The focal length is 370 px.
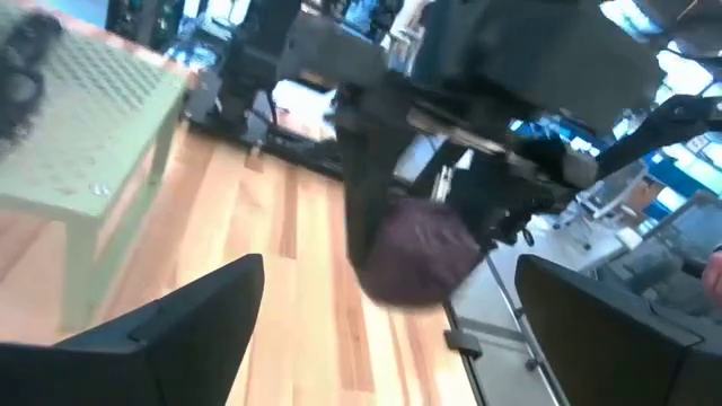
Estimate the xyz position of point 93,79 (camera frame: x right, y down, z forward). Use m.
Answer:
(-0.219, -0.103, 0.293)

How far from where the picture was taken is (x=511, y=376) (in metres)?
1.812

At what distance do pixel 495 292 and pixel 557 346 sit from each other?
7.906ft

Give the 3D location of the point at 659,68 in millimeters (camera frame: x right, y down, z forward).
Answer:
(108, -51, 132)

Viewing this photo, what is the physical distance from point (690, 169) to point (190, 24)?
16.242ft

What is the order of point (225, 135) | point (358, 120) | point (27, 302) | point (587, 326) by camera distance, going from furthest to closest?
point (225, 135) → point (27, 302) → point (358, 120) → point (587, 326)

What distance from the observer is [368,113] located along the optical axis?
14.8 centimetres

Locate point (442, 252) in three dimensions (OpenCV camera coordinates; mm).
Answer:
(37, 21, 172)

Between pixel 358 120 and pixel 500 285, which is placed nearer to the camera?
pixel 358 120

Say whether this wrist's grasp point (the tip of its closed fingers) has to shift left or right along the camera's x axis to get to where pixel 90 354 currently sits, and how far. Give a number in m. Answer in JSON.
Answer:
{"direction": "left", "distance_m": 0.045}

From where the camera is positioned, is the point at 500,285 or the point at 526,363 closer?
the point at 526,363

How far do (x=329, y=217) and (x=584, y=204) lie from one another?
3.981 m

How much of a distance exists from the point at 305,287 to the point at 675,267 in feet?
7.524

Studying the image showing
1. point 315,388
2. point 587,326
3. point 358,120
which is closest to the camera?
point 587,326

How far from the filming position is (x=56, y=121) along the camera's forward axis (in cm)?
24.3

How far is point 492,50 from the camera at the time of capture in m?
0.150

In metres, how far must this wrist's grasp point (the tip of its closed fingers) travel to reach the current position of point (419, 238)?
0.063

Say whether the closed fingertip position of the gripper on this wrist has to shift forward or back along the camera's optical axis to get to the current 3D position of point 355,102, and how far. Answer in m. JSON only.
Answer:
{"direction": "forward", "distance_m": 0.041}

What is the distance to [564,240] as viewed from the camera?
11.642 ft

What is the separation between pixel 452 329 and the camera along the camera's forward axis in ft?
1.621

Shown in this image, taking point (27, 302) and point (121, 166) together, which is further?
point (27, 302)

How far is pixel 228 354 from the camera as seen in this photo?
8.4 cm

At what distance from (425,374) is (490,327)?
5.802 feet

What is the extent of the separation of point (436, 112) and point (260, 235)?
339 mm

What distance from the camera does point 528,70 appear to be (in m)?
0.139

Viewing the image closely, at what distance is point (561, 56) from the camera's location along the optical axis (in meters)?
0.131

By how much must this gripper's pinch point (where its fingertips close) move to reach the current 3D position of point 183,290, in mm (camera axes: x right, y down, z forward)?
(-49, -1, -31)
